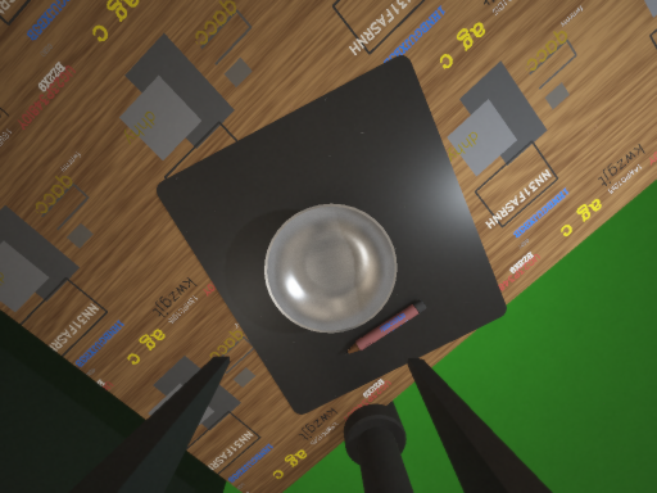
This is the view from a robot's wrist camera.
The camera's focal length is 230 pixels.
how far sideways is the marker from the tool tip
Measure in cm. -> 8.8 cm right
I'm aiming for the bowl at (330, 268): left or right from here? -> Right
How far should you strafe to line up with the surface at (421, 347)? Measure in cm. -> 14.3 cm right
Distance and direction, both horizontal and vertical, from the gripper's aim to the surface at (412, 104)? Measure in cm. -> 11.0 cm right; 19.8 cm up
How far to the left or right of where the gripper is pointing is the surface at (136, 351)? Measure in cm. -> 25.1 cm left
